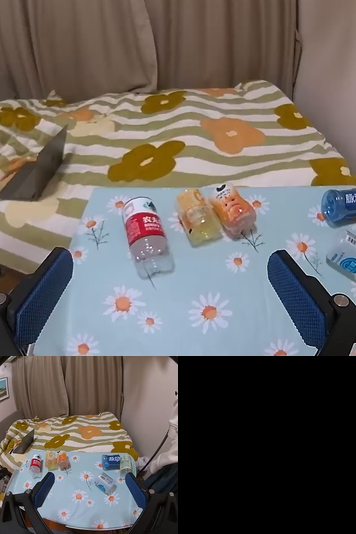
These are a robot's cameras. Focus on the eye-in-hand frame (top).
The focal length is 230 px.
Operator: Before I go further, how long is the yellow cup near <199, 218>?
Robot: Lengthwise, the yellow cup near <199, 218> comes in at around 10.3 cm.
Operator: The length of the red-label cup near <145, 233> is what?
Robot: The physical length of the red-label cup near <145, 233> comes to roughly 13.7 cm.
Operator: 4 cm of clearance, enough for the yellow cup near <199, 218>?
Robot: No
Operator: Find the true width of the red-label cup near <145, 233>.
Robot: A grasp on the red-label cup near <145, 233> requires a jaw opening of about 6.0 cm.
